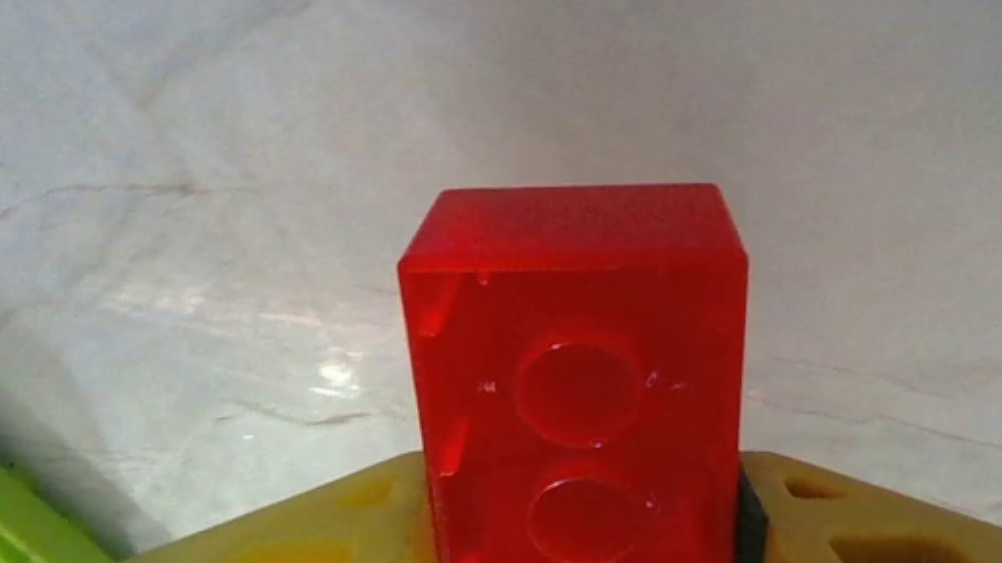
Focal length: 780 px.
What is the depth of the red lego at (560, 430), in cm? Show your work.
Actual size ≈ 3.1 cm
Edges: (424, 430), (736, 430)
Apparent size = 736 - 424 = 312 px
Depth = focal length · actual size / apparent size = 780 · 3.1 / 312 = 7.8 cm
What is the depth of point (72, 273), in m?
0.148
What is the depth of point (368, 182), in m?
0.141
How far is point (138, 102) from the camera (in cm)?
13.7
